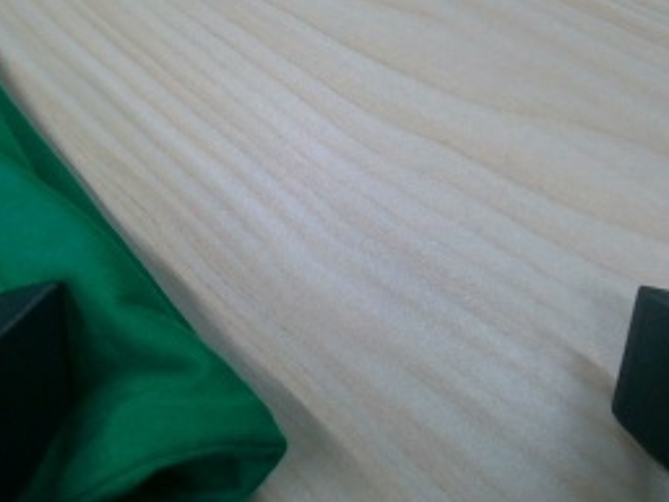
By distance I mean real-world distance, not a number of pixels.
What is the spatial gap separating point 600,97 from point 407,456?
0.095 m

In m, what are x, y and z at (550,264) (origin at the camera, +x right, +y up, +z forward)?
(0.042, -0.003, 0.114)

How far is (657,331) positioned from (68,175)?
118 millimetres

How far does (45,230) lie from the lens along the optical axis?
0.088 metres

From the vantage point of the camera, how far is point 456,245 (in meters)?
0.117

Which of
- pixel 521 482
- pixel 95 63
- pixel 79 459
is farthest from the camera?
pixel 95 63

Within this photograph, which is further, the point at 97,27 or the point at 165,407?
the point at 97,27

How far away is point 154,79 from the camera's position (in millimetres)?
143

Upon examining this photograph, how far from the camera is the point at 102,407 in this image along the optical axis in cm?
7.8

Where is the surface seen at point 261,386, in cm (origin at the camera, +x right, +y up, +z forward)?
(-1.3, -2.5, 10.2)

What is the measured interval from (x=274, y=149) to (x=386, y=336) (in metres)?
0.052

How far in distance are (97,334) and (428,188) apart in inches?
2.92

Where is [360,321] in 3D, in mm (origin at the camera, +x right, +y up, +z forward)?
(5, -13, 108)

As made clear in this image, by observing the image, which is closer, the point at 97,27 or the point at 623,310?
the point at 623,310

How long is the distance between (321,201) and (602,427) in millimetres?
67

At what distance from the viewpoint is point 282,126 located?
0.134 metres

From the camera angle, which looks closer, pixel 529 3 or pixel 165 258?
pixel 165 258

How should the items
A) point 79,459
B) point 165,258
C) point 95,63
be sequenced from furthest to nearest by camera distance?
1. point 95,63
2. point 165,258
3. point 79,459

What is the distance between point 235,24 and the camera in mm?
153

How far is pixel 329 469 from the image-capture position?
0.310 ft

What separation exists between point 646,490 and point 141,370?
81 millimetres

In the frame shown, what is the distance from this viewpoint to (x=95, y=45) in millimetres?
150

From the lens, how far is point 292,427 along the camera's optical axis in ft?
0.322
